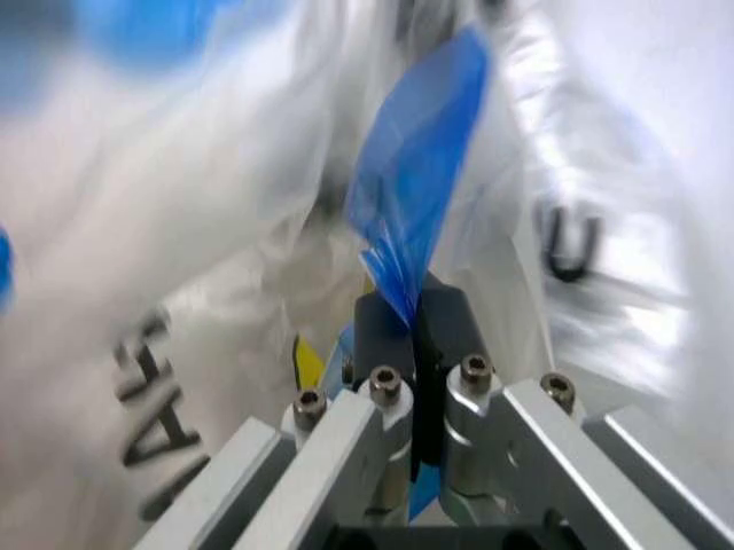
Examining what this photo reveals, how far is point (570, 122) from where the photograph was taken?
223mm

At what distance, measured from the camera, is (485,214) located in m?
0.24

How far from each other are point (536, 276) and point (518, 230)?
2.3 cm

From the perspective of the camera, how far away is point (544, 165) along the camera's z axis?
0.735ft

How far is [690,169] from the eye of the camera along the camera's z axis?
235 millimetres

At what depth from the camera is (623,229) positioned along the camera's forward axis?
205 mm

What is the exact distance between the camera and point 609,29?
24.0 cm

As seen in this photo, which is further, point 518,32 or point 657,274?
point 518,32

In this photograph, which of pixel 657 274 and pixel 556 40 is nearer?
pixel 657 274

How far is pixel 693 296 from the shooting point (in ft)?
0.80

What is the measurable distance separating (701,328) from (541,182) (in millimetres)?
138

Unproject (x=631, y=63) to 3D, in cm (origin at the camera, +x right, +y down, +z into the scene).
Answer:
(17.3, -10.4, 23.8)

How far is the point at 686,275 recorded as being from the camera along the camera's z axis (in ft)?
0.80

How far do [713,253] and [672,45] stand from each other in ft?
0.34

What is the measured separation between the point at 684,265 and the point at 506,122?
13.9 cm

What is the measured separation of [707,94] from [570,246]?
0.384ft

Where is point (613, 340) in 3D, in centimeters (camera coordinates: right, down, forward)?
(13.8, 2.6, 20.4)

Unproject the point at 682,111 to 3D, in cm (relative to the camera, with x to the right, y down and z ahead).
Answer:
(20.1, -7.8, 23.2)

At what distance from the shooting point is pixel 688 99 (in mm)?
230
